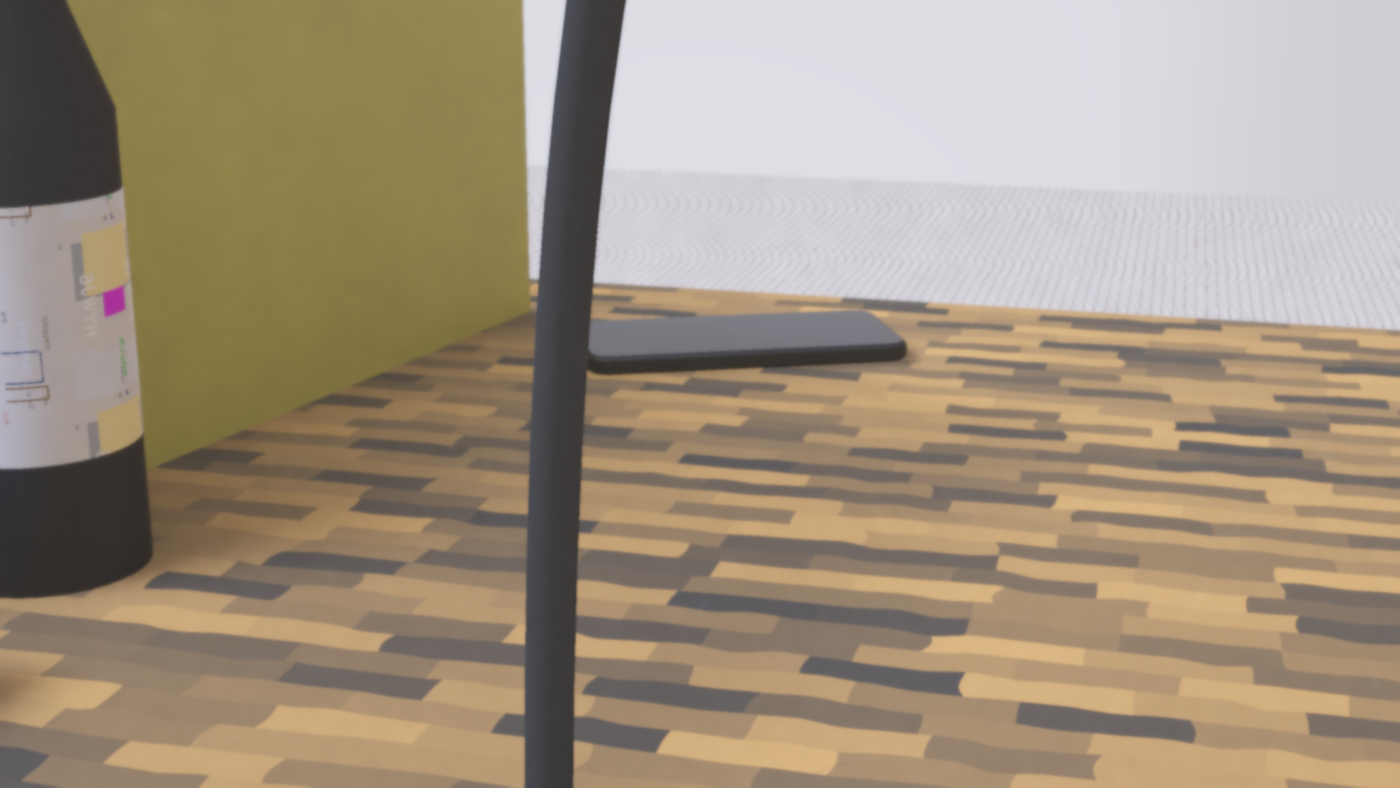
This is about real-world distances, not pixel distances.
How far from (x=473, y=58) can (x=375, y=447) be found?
0.716 ft

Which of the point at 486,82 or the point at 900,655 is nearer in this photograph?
the point at 900,655

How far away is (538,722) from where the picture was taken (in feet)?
0.994

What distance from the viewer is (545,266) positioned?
0.901ft

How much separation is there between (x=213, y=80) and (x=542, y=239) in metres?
0.423

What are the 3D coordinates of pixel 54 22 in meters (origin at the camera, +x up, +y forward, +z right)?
(0.104, 0.512, -0.180)

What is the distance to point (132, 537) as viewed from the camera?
553 millimetres

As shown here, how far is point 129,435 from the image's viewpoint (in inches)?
21.53

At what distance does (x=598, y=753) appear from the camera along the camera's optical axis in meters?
0.443

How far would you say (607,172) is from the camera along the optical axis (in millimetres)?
5332

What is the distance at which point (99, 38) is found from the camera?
0.605 meters

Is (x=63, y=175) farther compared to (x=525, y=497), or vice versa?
(x=525, y=497)

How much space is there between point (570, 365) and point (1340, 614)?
327mm

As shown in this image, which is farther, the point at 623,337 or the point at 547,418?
the point at 623,337

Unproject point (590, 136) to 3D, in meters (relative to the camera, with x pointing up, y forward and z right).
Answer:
(0.037, 0.264, -0.016)

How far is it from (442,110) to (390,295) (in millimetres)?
86

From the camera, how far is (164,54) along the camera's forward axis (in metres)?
0.635
